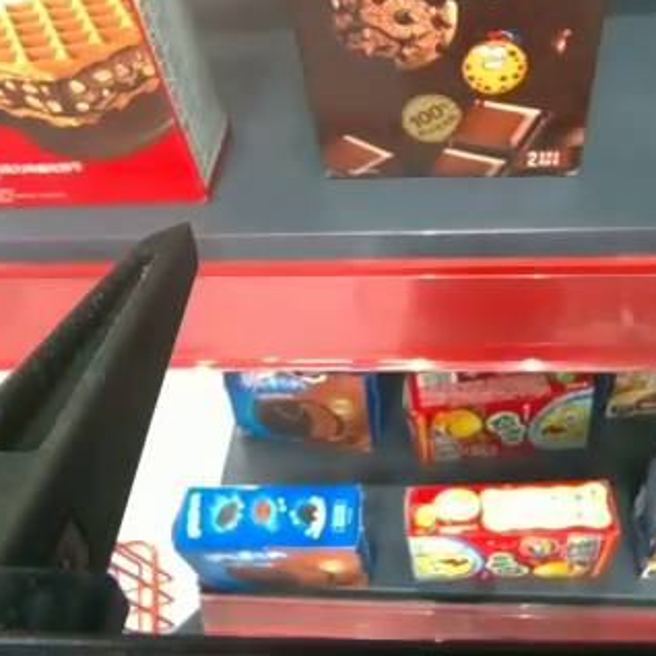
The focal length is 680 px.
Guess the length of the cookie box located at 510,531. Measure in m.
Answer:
0.148 m.
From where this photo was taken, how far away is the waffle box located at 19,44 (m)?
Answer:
0.193 m.
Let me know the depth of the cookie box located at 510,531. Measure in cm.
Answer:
47.6 cm.
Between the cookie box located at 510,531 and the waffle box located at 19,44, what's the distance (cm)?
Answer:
41.5 cm.
